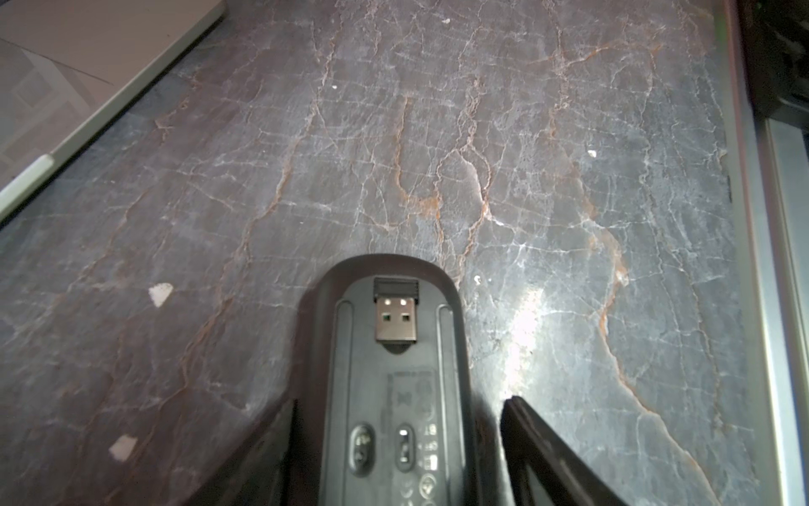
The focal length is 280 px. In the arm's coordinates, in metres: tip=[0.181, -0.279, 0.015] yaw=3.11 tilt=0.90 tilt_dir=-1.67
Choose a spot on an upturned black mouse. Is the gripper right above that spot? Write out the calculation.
Upturned black mouse: pixel (394, 394)
Where the gripper would land: (402, 411)
Gap right in the picture ≈ -0.003 m
Gap up in the picture ≈ 0.005 m
Picture right, in the arm's axes = (cos(yaw), sin(yaw)) = (cos(3.11), sin(3.11)) = (-1.000, 0.032)
Picture up, in the arm's axes = (-sin(yaw), cos(yaw)) = (-0.032, -1.000)
Move = gap right × picture right + gap up × picture up = -0.003 × (-1.000, 0.032) + 0.005 × (-0.032, -1.000) = (0.003, -0.005) m
Goal = tip + move = (0.181, -0.279) + (0.003, -0.005) = (0.184, -0.284) m
Distance to move = √(0.003² + (-0.005)²) = 0.006 m
Lined up (within 0.02 m)? 0.006 < 0.02, so yes
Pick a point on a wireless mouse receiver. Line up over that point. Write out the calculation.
Wireless mouse receiver: pixel (395, 315)
Where the gripper would land: (402, 411)
Gap right in the picture ≈ -0.004 m
Gap up in the picture ≈ 0.026 m
Picture right, in the arm's axes = (cos(yaw), sin(yaw)) = (cos(3.11), sin(3.11)) = (-1.000, 0.032)
Picture up, in the arm's axes = (-sin(yaw), cos(yaw)) = (-0.032, -1.000)
Move = gap right × picture right + gap up × picture up = -0.004 × (-1.000, 0.032) + 0.026 × (-0.032, -1.000) = (0.003, -0.026) m
Goal = tip + move = (0.181, -0.279) + (0.003, -0.026) = (0.184, -0.305) m
Distance to move = √(0.003² + (-0.026)²) = 0.026 m
Lined up already (within 0.02 m)? 0.026 ≥ 0.02, so no
